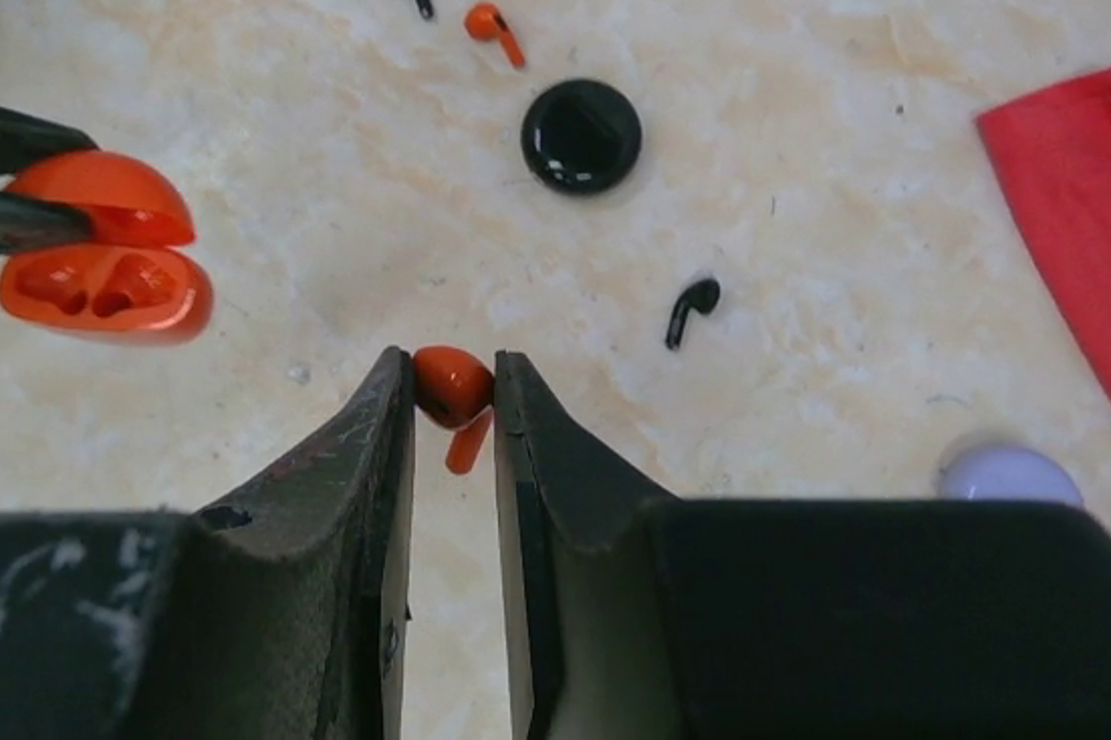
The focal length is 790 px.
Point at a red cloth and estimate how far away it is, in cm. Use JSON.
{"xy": [1059, 140], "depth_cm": 32.3}
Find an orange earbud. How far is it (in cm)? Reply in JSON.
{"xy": [486, 25], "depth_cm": 33.3}
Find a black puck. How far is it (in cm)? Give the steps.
Location: (579, 136)
Endpoints: (521, 137), (642, 137)
Size in the image = 642 - 521 = 121 px
True size ≈ 4.8 cm
Distance = focal length * true size / size in the image = 790 * 4.8 / 121 = 31.3 cm
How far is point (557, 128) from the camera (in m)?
0.315
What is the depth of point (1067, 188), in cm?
32.0
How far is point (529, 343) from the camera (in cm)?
31.8
